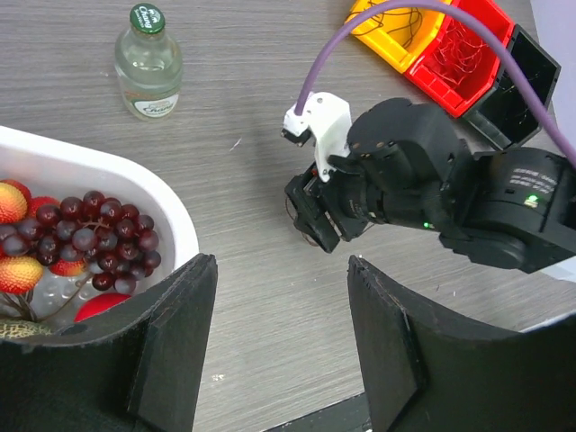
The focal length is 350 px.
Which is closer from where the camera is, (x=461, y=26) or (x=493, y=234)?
(x=493, y=234)

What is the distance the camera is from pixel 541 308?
0.643 meters

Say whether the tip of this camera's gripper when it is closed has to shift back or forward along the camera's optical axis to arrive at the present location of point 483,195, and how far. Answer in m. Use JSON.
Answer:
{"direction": "forward", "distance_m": 0.102}

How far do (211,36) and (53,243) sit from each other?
0.332m

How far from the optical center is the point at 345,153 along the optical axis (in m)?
0.347

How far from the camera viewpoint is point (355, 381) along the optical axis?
0.498m

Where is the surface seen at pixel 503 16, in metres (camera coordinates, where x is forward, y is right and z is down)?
(0.575, 0.353, -0.331)

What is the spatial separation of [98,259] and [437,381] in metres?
0.356

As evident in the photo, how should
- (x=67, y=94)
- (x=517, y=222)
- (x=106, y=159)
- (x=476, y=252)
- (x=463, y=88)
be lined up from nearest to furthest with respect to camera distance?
(x=517, y=222), (x=476, y=252), (x=106, y=159), (x=67, y=94), (x=463, y=88)

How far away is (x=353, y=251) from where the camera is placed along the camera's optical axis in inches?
20.42

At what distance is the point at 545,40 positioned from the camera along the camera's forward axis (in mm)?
741

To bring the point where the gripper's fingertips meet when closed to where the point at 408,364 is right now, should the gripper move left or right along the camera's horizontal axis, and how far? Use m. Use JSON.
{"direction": "right", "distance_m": 0.029}

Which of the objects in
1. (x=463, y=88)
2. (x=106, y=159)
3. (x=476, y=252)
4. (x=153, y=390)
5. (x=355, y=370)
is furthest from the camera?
(x=463, y=88)

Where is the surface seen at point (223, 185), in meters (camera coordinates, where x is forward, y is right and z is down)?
(0.463, -0.085, -0.042)

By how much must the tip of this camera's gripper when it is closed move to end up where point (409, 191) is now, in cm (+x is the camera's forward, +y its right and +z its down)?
(12.9, 9.9, -3.9)

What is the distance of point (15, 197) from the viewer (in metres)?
0.323

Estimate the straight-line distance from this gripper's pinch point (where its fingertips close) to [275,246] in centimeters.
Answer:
33.1

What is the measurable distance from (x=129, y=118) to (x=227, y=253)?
20.6cm

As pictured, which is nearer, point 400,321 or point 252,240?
point 400,321

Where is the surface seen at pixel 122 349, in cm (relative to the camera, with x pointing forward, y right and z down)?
(6.3, -3.0, 2.4)

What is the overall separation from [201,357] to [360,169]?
24.3cm

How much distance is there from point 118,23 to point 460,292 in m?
0.634

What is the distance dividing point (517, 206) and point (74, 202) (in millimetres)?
372

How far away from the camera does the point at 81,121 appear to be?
41.3cm

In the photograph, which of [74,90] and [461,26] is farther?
[461,26]

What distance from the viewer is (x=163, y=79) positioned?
34.2 centimetres

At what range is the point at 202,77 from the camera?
469 millimetres
